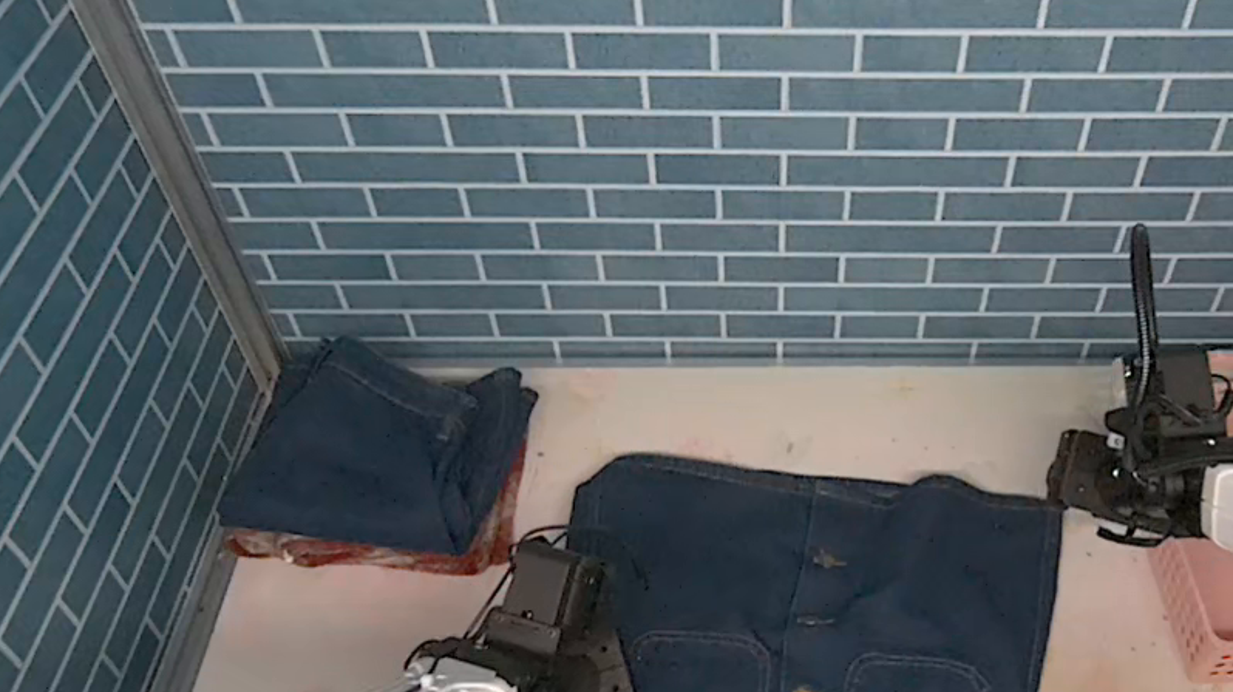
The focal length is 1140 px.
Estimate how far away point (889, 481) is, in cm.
112.9
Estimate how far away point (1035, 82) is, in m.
1.018
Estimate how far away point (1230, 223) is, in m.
1.140
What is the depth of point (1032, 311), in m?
1.246
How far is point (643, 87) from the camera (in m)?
1.019
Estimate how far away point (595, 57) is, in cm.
100.1
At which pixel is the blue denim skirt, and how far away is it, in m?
(354, 447), 1.060 m
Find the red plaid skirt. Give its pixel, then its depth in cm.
(467, 561), 105.1 cm
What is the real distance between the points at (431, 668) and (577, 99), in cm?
59.6
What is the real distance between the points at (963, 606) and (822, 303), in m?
0.377
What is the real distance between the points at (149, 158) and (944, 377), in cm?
79.8
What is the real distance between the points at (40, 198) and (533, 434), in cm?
46.4
